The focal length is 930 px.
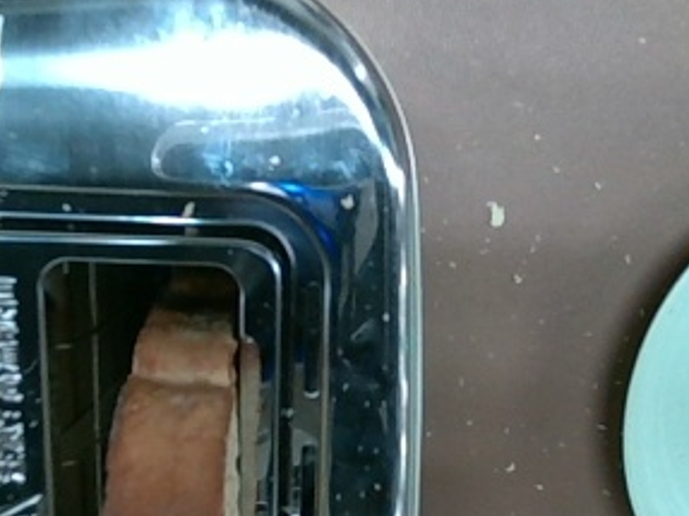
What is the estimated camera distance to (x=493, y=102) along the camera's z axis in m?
0.34

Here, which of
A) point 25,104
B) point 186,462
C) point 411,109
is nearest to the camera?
point 186,462

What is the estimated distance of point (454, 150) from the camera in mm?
344

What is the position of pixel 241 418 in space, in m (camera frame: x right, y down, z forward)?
(-0.018, 0.028, 0.161)

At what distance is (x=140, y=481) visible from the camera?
0.14 m

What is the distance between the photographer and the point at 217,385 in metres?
0.15

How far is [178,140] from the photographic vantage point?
163 millimetres

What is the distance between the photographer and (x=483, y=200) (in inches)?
13.63

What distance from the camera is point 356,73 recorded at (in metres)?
0.16

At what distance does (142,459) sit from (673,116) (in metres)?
0.26

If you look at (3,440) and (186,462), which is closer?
(186,462)

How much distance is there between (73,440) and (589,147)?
0.23 metres

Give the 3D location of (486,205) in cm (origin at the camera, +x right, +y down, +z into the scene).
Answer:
(5.2, -1.9, 34.7)

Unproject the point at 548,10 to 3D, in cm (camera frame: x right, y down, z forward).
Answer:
(7.2, -8.6, 33.7)

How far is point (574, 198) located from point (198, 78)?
0.704ft

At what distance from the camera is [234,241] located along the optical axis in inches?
6.55

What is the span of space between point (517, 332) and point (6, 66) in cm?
23.5

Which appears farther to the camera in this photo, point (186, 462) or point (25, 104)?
point (25, 104)

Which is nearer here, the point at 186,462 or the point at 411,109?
the point at 186,462

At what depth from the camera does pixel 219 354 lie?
163mm

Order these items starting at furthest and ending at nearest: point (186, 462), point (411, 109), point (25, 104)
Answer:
1. point (411, 109)
2. point (25, 104)
3. point (186, 462)

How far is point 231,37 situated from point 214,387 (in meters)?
0.06

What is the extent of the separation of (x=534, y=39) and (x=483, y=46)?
18mm
